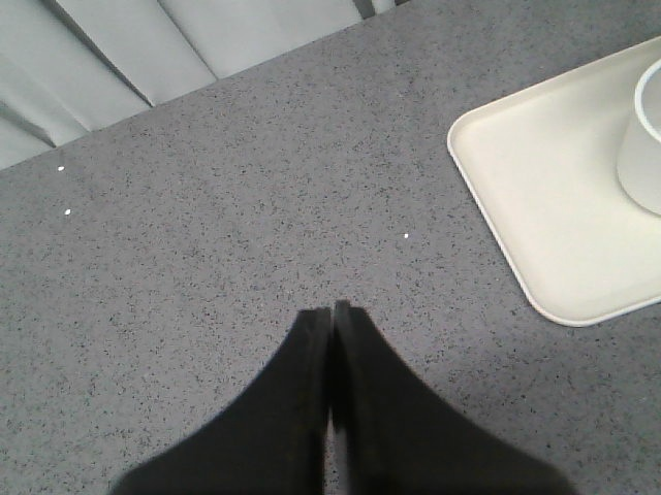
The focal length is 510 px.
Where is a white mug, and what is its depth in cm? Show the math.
Location: (638, 159)
Edge pixels: (638, 80), (638, 203)
Size in pixels = 203 - 80 = 123 px
Actual size: about 9.2 cm
Depth = focal length * actual size / size in pixels = 510 * 9.2 / 123 = 38.1 cm
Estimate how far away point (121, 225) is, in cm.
54.7
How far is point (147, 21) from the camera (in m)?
0.535
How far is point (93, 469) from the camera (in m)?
0.415
